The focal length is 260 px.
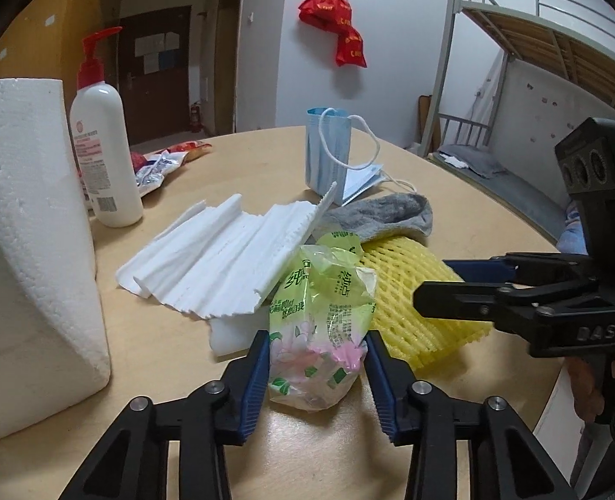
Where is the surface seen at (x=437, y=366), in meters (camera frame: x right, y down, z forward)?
(0.076, 0.067, 0.131)

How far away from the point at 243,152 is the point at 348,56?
1.486 metres

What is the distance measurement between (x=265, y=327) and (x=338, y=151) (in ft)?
0.542

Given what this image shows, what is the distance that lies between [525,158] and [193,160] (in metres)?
2.280

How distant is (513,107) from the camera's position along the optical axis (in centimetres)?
140.0

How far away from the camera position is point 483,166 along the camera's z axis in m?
1.316

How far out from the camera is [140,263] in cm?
17.0

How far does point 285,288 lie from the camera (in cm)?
11.4

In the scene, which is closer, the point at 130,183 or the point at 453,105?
the point at 130,183

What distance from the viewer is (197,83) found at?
9.923 feet

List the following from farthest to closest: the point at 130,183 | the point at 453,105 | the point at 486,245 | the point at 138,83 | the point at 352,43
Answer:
the point at 138,83
the point at 453,105
the point at 352,43
the point at 486,245
the point at 130,183

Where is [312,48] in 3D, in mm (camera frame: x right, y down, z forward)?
(17, -1242, 1273)

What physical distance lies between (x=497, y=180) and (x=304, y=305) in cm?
174.5

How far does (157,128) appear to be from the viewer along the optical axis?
10.224 feet

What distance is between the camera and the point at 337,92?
155.4 centimetres

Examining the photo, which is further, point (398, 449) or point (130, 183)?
point (130, 183)

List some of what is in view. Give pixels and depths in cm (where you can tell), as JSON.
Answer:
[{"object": "crinkled green plastic tissue packet", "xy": [319, 331], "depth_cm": 10.0}, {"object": "round pale wooden table", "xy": [315, 442], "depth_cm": 9.8}, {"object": "white polystyrene foam box", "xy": [33, 237]}]

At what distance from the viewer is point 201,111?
10.415ft
